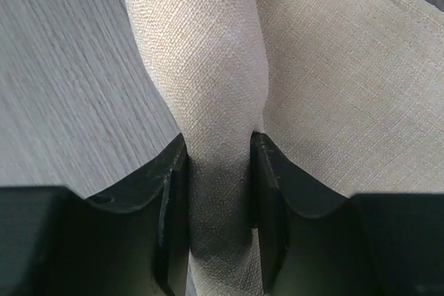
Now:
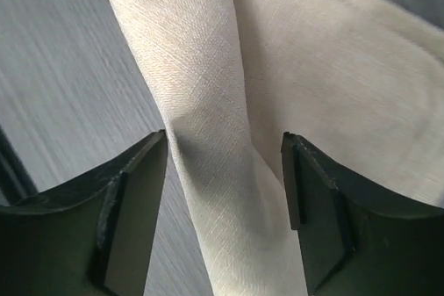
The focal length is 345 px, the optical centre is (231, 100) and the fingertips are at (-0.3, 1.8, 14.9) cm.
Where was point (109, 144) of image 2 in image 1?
[52, 148]
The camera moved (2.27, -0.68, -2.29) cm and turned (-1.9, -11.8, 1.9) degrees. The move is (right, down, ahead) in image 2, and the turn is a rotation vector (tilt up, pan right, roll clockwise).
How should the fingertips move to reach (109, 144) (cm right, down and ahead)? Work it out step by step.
Same point in image 1: (52, 148)
Lens distortion: small
With the camera's turn undone = (52, 148) rotated by (1.9, 11.8, -1.9) degrees = (136, 137)
Shift in x = 136 - 109 = 27 px
Pixels from centre = 136 - 231 = -95 px
Depth = (focal length × move right - pixels from centre × move ahead) / shift = (345 × 2.27 - (-95) × (-2.29)) / 27 = (783.15 - 217.55) / 27 = 565.6 / 27 = 20.9 cm
Right of the camera = (x - centre x) × depth / focal length = (109 - 231) × 20.9 / 345 = -7.4 cm
Down from the camera = (y - centre y) × depth / focal length = (144 - 100) × 20.9 / 345 = 2.7 cm
From the fingertips = (right, down, depth) - fingertips = (-7.4, 2.7, 20.9) - (-0.3, 1.8, 14.9) = (-7.1, 0.9, 6.0) cm
Between the fingers? no
